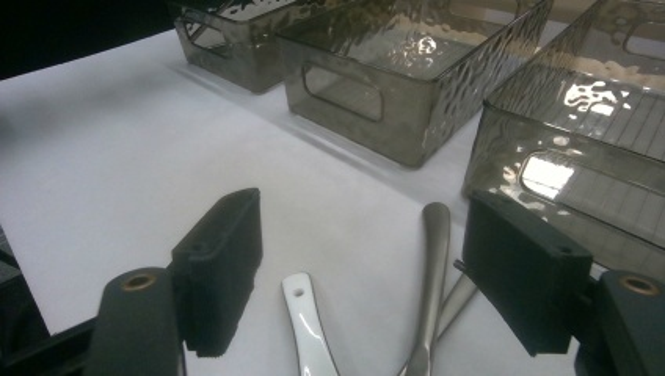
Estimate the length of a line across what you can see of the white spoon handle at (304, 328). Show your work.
Physical size ≈ 1.5 cm
Edge pixels: (294, 331), (321, 323)
Apparent size = √((321 − 294)² + (331 − 323)²) = 28 px
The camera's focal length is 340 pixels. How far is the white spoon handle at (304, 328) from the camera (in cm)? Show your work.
Depth = focal length × physical size ÷ apparent size = 340 × 1.5 ÷ 28 = 18.2 cm
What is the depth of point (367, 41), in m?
0.39
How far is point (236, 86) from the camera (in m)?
0.39
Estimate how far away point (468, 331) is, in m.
0.18
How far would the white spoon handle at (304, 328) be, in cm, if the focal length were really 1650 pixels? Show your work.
Depth = focal length × physical size ÷ apparent size = 1650 × 1.5 ÷ 28 = 88.4 cm
